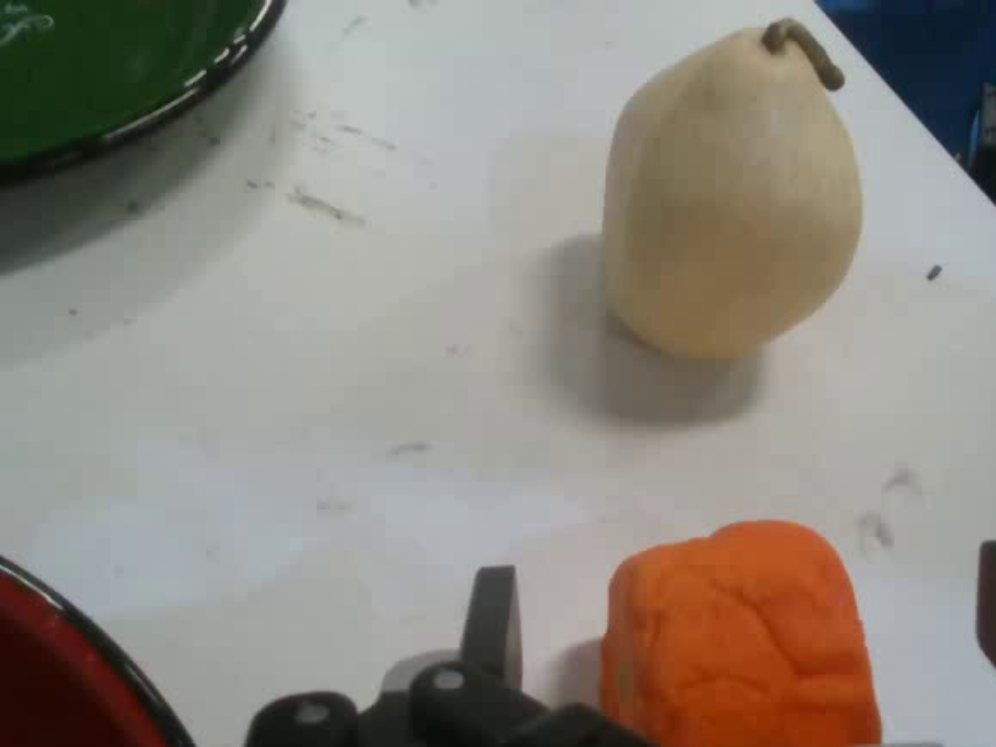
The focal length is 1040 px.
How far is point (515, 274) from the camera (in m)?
0.306
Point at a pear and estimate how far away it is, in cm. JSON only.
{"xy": [731, 193], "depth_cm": 24.4}
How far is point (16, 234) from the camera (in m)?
0.276
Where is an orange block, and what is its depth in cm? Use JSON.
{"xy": [738, 642], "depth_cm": 20.0}
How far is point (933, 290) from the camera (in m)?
0.342
